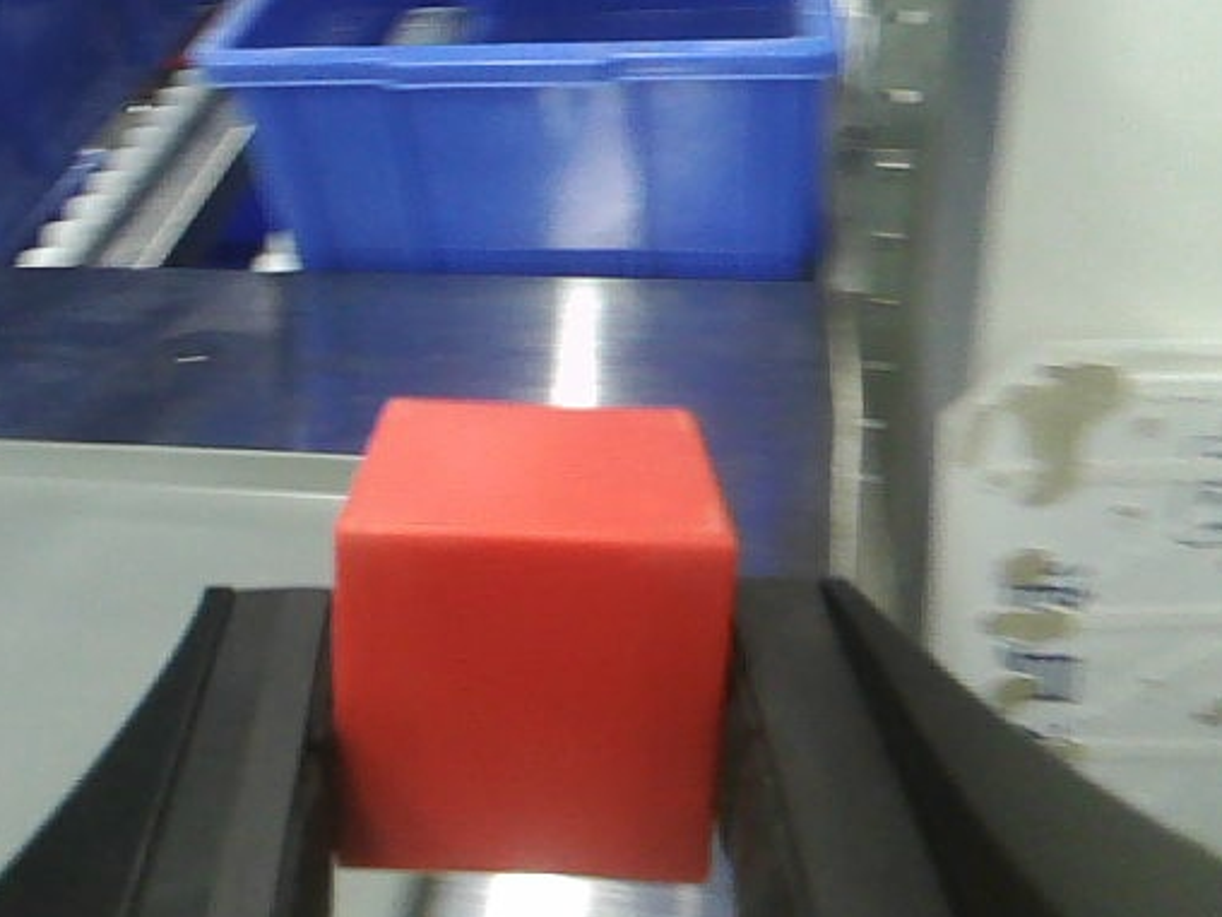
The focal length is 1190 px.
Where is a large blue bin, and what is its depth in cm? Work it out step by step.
Position in the image: (612, 111)
Opposite edges: (208, 34), (836, 43)
Size in the image = √((836 - 208)² + (43 - 34)²) = 628 px
Physical size ≈ 33.8 cm
Depth = focal length × physical size / size in the image = 1190 × 33.8 / 628 = 64.0 cm
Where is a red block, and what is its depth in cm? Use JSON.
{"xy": [537, 557], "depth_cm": 9.6}
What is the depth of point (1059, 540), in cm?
94.0
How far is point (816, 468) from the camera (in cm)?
50.6
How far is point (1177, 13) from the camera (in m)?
0.747
